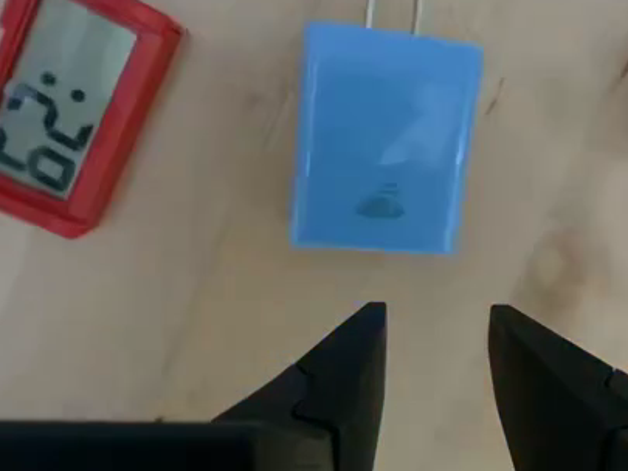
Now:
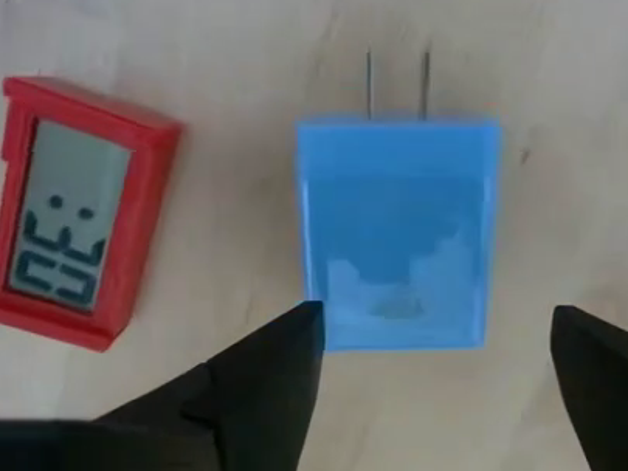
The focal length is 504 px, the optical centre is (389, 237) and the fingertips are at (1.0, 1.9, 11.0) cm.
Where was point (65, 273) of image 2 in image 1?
[45, 155]
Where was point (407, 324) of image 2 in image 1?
[385, 225]
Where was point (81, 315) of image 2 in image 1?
[55, 200]
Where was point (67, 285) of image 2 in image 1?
[44, 168]
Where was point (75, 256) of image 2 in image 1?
[58, 138]
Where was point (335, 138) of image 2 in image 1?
[343, 39]
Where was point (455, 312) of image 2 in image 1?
[429, 218]
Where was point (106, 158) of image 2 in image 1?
[109, 40]
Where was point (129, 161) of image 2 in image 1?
[134, 46]
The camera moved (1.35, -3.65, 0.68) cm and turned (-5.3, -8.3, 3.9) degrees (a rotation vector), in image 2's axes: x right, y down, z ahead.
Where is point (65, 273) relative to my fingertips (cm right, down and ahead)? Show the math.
Match in image 1: (45, 155)
Lens distortion: small
Without the rotation = (45, 155) rotated by (5.3, 8.3, -3.9) degrees = (133, 135)
Shift in y = 135 - 273 = -138 px
Pixels from centre = 135 - 237 = -102 px
Depth = (focal length * move down - pixels from centre * move ahead) / shift = (504 * (-3.65) - (-102) * 0.68) / (-138) = (-1839.6 - (-69.36)) / (-138) = -1770.24 / (-138) = 12.8 cm
Right of the camera = (x - centre x) * depth / focal length = (65 - 389) * 12.8 / 504 = -8.2 cm
Down from the camera = (y - centre y) * depth / focal length = (273 - 237) * 12.8 / 504 = 0.9 cm
From the fingertips = (right, down, depth) - fingertips = (-8.2, 0.9, 12.8) - (1.0, 1.9, 11.0) = (-9.2, -1.0, 1.8) cm
Is that point where the fingertips would close? no
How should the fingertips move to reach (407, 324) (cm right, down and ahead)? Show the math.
Match in image 1: (385, 225)
Lens distortion: small
Without the rotation = (385, 225) rotated by (5.3, 8.3, -3.9) degrees = (456, 176)
Shift in y = 176 - 324 = -148 px
Pixels from centre = 176 - 237 = -61 px
Depth = (focal length * move down - pixels from centre * move ahead) / shift = (504 * (-3.65) - (-61) * 0.68) / (-148) = (-1839.6 - (-41.48)) / (-148) = -1798.12 / (-148) = 12.1 cm
Right of the camera = (x - centre x) * depth / focal length = (407 - 389) * 12.1 / 504 = 0.4 cm
Down from the camera = (y - centre y) * depth / focal length = (324 - 237) * 12.1 / 504 = 2.1 cm
From the fingertips = (right, down, depth) - fingertips = (0.4, 2.1, 12.1) - (1.0, 1.9, 11.0) = (-0.6, 0.2, 1.1) cm
Is that point where the fingertips would close? maybe
